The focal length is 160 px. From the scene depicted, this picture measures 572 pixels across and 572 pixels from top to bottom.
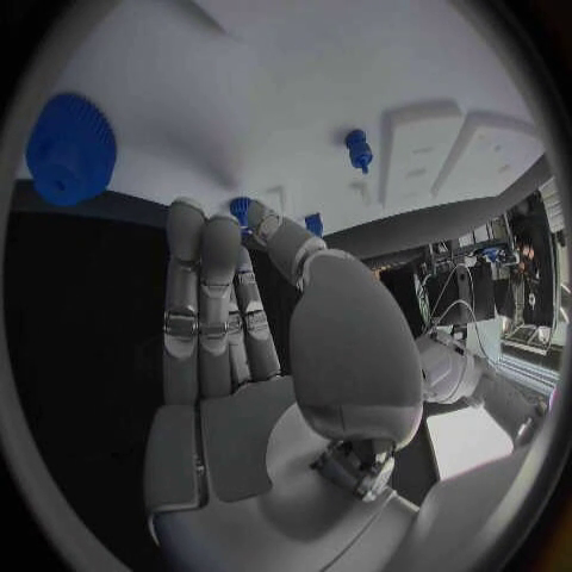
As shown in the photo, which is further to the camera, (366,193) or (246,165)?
(366,193)

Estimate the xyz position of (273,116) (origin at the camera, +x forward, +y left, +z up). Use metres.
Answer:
(0.064, 0.004, 0.068)

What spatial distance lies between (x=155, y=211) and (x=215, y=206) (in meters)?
0.061

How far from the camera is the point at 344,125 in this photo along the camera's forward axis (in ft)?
0.229

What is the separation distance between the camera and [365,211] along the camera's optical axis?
17.9cm

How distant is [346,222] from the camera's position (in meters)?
0.209

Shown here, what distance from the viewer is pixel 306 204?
0.155 meters

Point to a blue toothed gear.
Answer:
(70, 147)

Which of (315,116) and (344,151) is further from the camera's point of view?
(344,151)

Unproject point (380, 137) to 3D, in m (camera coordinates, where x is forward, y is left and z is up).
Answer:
(0.074, -0.063, 0.075)

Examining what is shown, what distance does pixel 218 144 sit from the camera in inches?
2.91

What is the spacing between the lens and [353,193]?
0.139 meters

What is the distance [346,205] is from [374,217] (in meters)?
0.071

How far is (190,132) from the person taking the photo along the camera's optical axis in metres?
0.061

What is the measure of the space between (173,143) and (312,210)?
14.1 cm

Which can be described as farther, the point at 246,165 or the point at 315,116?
the point at 246,165

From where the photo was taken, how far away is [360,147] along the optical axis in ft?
0.239

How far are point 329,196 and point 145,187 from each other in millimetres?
156
